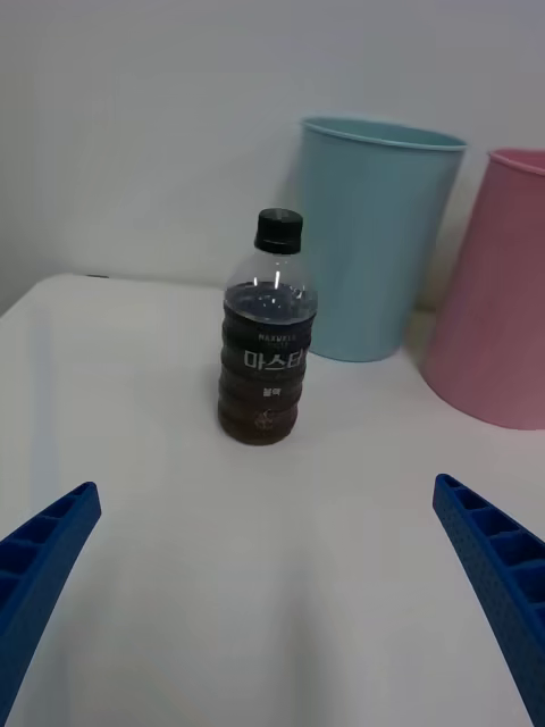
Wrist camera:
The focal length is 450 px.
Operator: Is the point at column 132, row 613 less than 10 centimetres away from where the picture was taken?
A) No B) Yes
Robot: A
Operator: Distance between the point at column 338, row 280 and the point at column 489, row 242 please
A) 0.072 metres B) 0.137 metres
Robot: B
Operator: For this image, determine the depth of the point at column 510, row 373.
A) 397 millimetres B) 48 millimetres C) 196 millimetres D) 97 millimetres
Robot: A
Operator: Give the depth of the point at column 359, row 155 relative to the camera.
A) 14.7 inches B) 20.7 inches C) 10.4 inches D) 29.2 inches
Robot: A
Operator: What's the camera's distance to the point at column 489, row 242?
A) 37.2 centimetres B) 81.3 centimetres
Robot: A
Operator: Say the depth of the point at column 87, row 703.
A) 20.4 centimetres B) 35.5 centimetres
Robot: A
